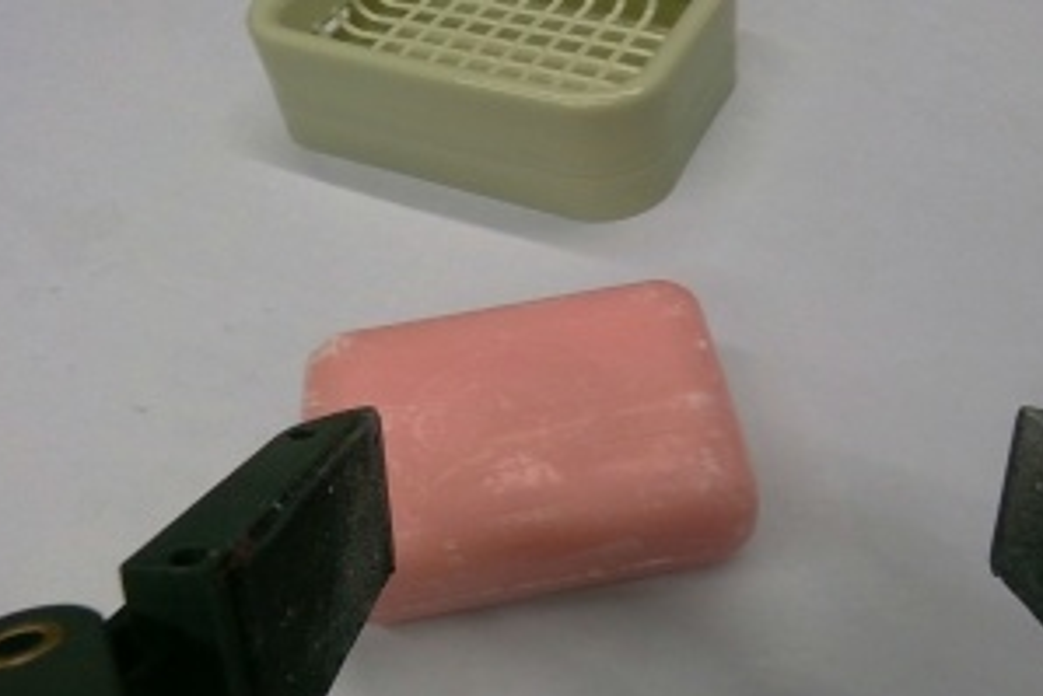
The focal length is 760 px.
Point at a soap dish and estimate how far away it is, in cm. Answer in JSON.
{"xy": [498, 106], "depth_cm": 18.1}
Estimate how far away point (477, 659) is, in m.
0.14
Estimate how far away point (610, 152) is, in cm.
18.2
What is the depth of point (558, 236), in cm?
19.6
